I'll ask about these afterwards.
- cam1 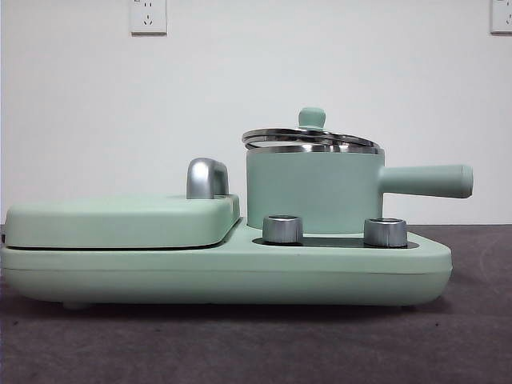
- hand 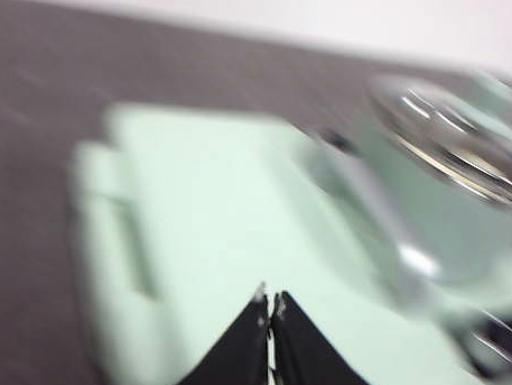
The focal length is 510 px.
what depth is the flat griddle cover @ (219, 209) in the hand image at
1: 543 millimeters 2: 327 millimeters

2: 327 millimeters

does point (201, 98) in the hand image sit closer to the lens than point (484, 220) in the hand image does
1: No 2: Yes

1: No

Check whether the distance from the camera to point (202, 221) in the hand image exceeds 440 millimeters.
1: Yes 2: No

2: No

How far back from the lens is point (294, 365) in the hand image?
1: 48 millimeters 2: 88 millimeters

2: 88 millimeters

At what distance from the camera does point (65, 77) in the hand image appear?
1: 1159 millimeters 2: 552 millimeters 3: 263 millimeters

2: 552 millimeters

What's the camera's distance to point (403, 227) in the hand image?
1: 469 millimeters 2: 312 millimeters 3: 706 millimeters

2: 312 millimeters

